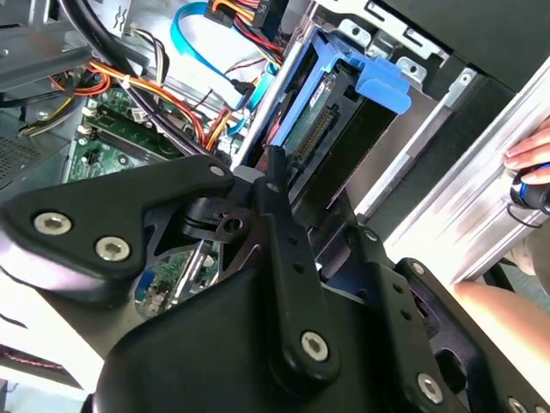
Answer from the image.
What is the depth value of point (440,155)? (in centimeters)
18.1 centimeters
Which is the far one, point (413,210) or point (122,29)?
Point (122,29)
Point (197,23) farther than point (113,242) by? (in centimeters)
23.4 centimeters
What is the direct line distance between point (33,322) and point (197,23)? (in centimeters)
30.3 centimeters
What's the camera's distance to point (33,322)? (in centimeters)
6.6 centimeters
